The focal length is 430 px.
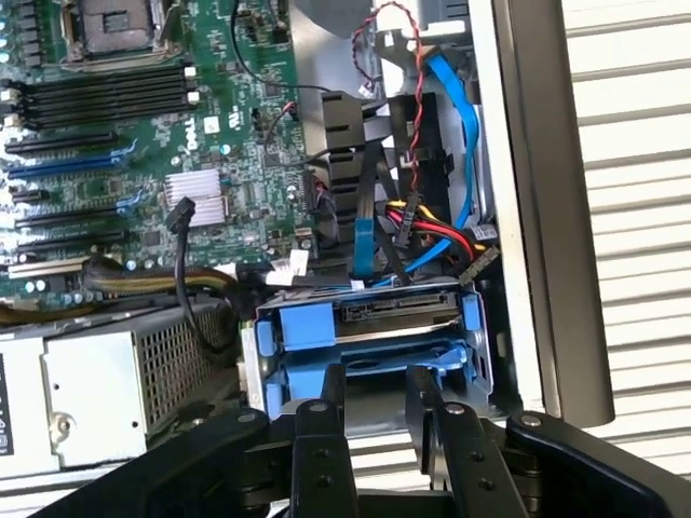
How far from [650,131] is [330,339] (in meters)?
0.35

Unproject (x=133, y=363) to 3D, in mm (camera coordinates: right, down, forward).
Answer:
(-104, 49, 208)

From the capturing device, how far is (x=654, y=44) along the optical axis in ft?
1.22

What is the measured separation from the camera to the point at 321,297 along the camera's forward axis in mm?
241

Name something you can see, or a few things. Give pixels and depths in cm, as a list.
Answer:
- case wall (540, 216): 19.9 cm
- disk (367, 325): 22.1 cm

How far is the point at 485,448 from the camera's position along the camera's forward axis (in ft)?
0.29

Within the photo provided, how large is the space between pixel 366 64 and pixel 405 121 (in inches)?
2.60

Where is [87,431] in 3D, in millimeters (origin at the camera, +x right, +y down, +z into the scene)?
(-127, 83, 208)

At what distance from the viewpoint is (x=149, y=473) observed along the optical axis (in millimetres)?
81

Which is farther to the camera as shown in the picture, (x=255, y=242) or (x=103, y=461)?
(x=255, y=242)

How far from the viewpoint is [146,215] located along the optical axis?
357 mm

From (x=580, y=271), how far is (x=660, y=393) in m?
0.27

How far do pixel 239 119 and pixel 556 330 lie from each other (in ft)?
0.95

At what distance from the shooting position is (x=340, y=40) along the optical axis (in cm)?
36.4

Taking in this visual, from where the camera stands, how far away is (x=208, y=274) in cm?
28.3

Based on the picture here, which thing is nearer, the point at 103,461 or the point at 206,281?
the point at 103,461

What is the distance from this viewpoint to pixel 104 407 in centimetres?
20.8

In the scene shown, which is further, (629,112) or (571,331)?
(629,112)
